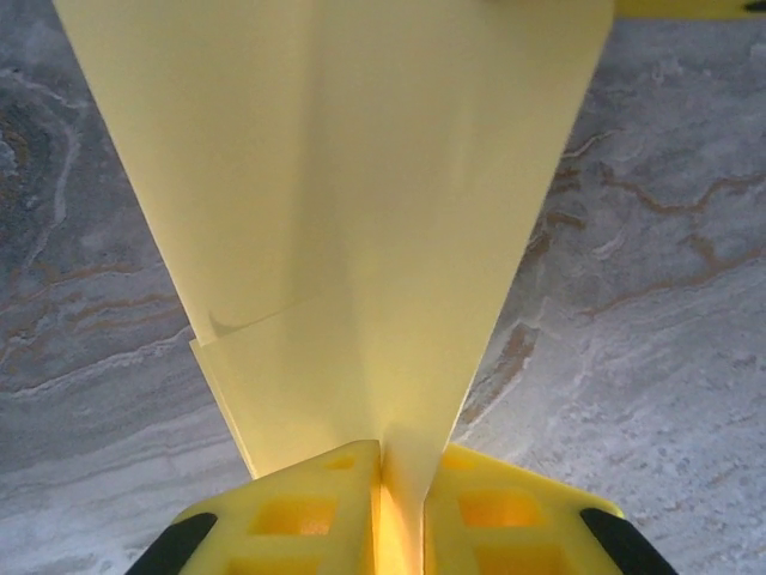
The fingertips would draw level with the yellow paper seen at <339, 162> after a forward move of 0.030 meters.
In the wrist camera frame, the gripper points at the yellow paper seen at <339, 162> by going up.
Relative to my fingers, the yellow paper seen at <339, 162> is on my left.
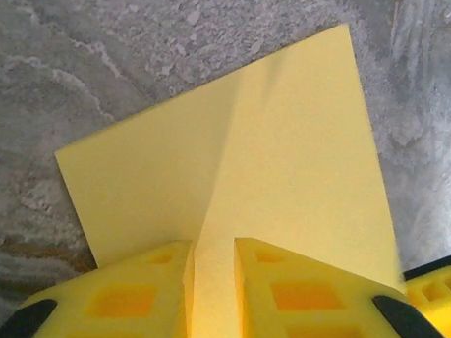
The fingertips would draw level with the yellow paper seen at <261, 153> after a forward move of 0.027 meters.
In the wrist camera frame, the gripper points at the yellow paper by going up.
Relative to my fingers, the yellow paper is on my right.
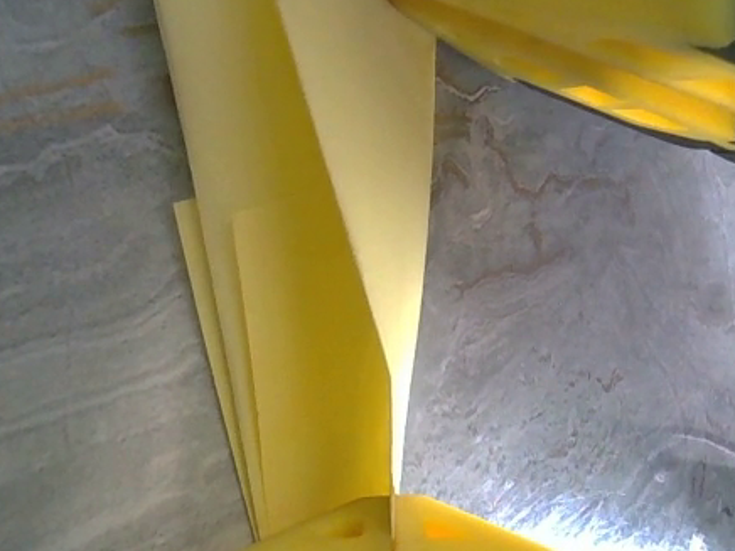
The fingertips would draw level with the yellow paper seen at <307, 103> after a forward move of 0.018 meters.
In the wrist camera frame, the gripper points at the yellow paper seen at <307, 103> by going up.
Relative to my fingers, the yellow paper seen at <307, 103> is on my left.
